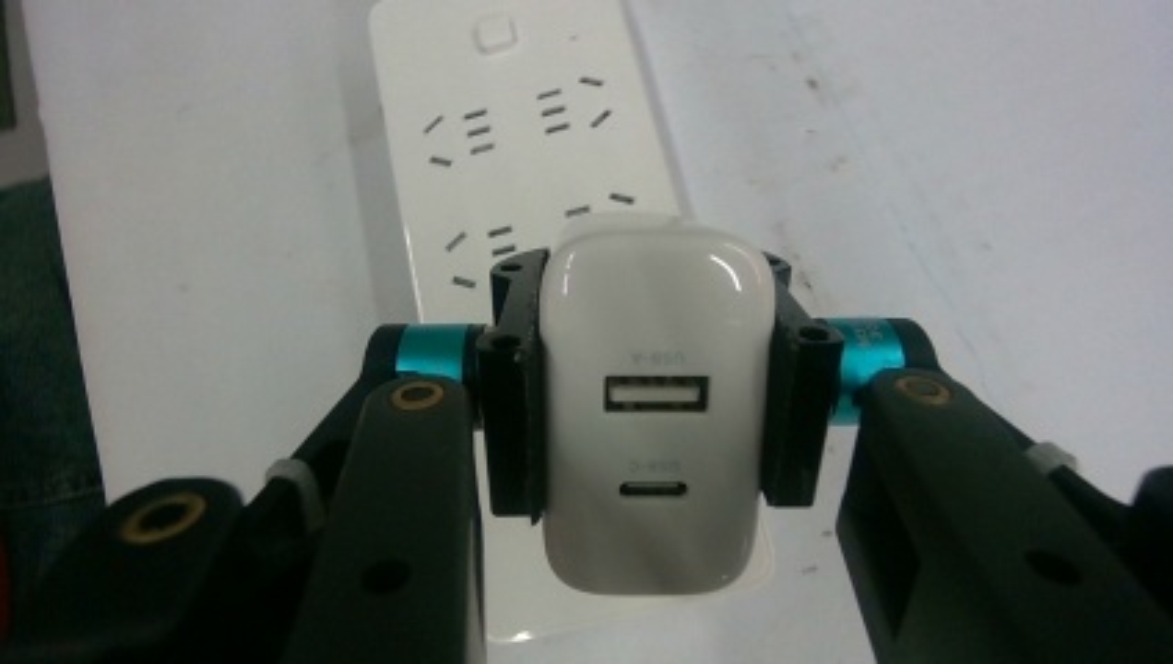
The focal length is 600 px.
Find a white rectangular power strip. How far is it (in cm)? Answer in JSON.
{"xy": [527, 145], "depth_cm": 19.3}
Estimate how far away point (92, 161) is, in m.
0.246
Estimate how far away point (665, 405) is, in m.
0.092
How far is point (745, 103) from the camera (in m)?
0.219
